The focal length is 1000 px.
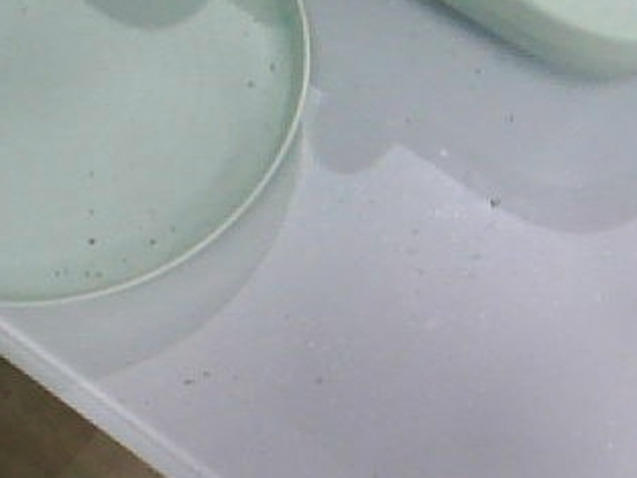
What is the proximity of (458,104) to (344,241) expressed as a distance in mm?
70

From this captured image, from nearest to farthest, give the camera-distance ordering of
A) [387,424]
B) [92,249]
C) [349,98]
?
[387,424], [92,249], [349,98]

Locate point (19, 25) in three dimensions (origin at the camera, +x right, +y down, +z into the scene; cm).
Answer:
(-11.2, -8.0, 39.7)

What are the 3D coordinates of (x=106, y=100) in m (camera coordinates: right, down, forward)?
(-0.078, -0.051, 0.382)

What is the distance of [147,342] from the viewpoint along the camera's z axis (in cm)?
35.1

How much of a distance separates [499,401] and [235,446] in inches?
3.59

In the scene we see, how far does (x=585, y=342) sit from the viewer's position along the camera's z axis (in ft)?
1.13

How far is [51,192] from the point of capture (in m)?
0.37

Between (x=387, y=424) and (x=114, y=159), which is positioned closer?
(x=387, y=424)

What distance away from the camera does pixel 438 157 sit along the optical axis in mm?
372

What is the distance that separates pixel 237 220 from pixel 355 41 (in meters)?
0.09

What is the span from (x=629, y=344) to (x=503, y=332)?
4.4cm

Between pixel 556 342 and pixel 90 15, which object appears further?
pixel 90 15

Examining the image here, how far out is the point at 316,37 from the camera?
39.3 cm

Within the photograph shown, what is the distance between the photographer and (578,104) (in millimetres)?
378

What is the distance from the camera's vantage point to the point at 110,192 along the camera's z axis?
368 mm

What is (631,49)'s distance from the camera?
12.85 inches

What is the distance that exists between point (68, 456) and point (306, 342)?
0.83 meters

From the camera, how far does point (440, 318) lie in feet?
1.15

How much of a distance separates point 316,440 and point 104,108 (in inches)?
5.76

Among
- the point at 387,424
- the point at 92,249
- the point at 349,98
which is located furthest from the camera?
the point at 349,98

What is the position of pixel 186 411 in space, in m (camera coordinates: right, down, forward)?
(-0.045, 0.059, 0.342)

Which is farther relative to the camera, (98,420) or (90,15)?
(90,15)
